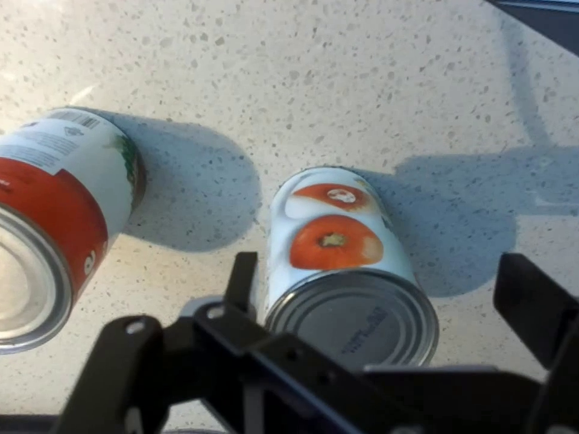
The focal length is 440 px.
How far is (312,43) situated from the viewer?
235mm

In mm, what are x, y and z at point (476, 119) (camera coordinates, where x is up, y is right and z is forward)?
(57, 108, 257)

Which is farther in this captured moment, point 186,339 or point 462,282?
point 462,282

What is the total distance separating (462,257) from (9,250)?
0.262m

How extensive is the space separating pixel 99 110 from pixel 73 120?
22 millimetres

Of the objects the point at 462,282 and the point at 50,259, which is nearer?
the point at 50,259

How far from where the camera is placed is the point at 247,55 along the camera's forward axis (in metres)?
0.237

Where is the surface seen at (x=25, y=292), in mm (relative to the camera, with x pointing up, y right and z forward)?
(-29, -101, 171)

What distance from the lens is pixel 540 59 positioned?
24.2 centimetres

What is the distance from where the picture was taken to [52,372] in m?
0.341

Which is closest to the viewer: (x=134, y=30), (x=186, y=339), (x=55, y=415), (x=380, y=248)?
(x=186, y=339)

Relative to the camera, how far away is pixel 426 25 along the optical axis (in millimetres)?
232

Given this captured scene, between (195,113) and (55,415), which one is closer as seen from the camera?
(195,113)

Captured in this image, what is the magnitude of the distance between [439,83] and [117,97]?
7.05 inches

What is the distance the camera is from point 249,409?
0.098 meters

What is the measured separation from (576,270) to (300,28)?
0.825 ft

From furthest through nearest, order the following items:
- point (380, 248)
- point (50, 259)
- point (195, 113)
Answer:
1. point (195, 113)
2. point (380, 248)
3. point (50, 259)

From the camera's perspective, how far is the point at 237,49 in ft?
0.771

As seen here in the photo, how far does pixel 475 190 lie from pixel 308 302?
0.515 feet

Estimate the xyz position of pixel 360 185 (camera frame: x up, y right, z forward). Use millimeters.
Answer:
(18, 40, 253)

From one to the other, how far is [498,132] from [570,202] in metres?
0.075

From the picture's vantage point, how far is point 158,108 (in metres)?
0.248

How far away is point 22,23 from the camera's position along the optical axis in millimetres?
226
